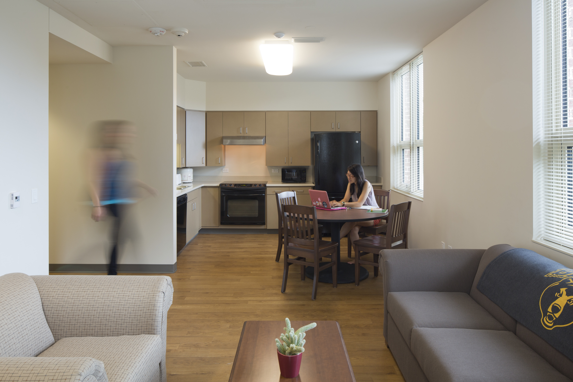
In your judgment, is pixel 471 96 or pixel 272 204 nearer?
pixel 471 96

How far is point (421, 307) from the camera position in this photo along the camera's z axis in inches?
83.0

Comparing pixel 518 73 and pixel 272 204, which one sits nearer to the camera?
pixel 518 73

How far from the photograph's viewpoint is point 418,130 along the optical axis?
15.4ft

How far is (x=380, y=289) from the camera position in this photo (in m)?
3.62

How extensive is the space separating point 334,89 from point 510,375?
18.1 feet

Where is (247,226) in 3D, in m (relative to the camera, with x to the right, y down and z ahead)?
(-0.69, 0.62, 6.29)

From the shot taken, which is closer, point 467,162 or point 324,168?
point 467,162

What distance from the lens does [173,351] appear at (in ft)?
8.09

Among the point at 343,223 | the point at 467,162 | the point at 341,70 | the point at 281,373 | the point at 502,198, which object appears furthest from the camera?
the point at 341,70

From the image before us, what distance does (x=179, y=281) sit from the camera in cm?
392

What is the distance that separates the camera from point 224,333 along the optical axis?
271 centimetres

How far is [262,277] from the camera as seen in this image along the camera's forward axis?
158 inches

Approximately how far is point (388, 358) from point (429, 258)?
0.72m

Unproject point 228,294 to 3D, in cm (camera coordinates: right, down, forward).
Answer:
(-57, 102, 353)

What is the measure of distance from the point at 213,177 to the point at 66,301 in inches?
196

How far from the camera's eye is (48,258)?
292cm

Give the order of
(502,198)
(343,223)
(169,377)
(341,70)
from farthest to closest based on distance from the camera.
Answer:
(341,70) → (343,223) → (502,198) → (169,377)

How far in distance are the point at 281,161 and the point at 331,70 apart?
1.84m

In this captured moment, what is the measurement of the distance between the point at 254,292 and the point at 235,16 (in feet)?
8.58

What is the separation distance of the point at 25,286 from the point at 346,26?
3.31 metres

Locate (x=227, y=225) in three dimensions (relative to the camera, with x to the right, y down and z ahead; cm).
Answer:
(-103, 60, 627)

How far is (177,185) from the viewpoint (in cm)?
575
